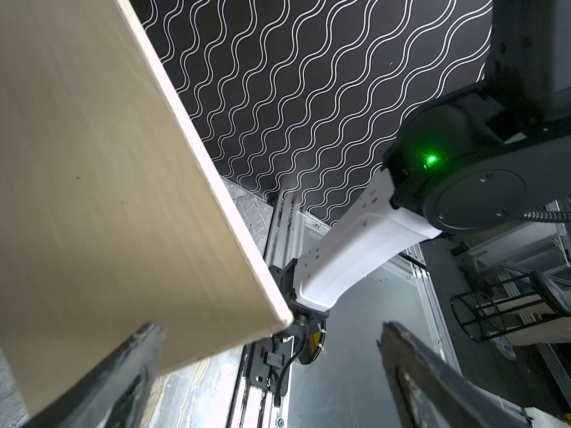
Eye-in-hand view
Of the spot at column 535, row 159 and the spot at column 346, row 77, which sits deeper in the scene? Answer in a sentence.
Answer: Between the spot at column 346, row 77 and the spot at column 535, row 159, the one that lies farther from the camera is the spot at column 346, row 77.
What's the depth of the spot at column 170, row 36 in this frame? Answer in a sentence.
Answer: The depth at the spot at column 170, row 36 is 42.0 centimeters.
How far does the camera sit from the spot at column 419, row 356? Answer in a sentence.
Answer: The spot at column 419, row 356 lies at roughly 7.4 centimeters from the camera.
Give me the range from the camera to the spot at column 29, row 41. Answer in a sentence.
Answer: Measured from the camera, the spot at column 29, row 41 is 13.8 centimeters away.
